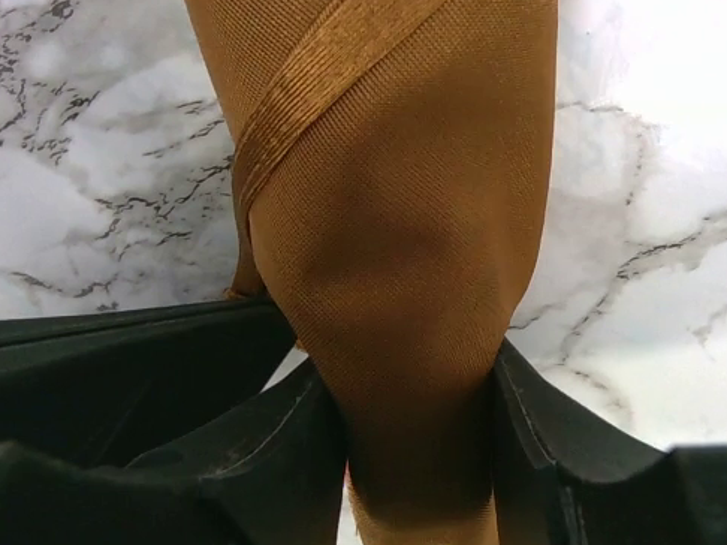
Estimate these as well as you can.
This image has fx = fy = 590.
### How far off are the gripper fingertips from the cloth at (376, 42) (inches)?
About 3.2 inches from the cloth at (376, 42).

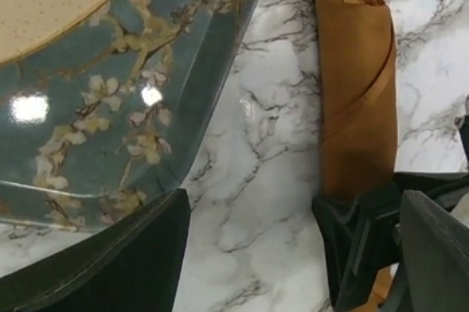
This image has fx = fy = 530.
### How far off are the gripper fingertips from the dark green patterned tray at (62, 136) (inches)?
About 5.3 inches from the dark green patterned tray at (62, 136).

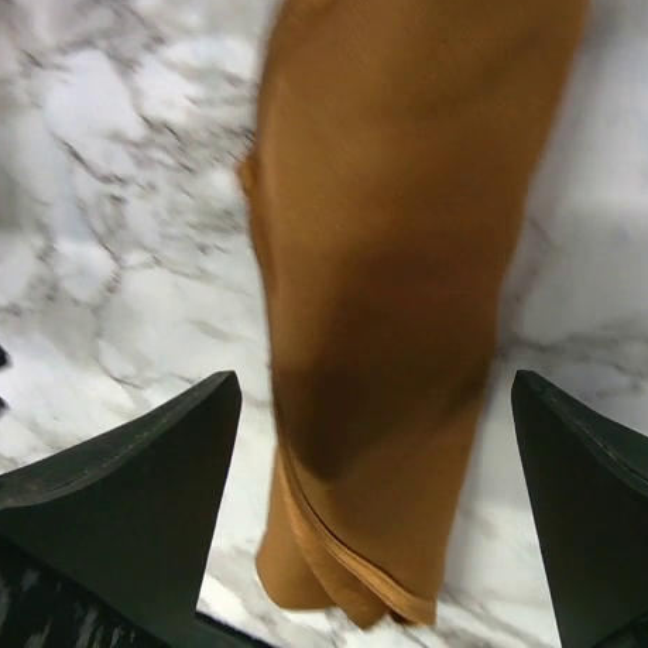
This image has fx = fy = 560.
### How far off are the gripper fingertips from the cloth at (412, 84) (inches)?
About 3.0 inches from the cloth at (412, 84).

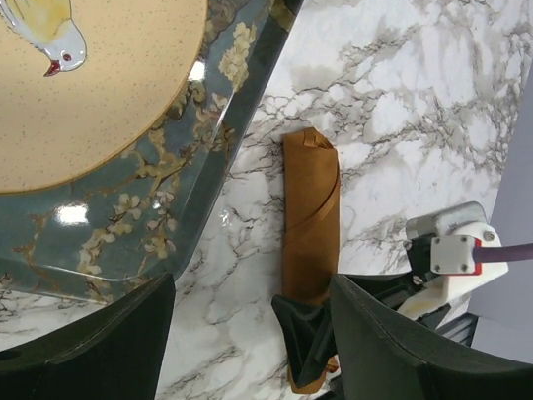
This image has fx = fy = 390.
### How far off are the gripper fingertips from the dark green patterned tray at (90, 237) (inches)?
About 5.2 inches from the dark green patterned tray at (90, 237).

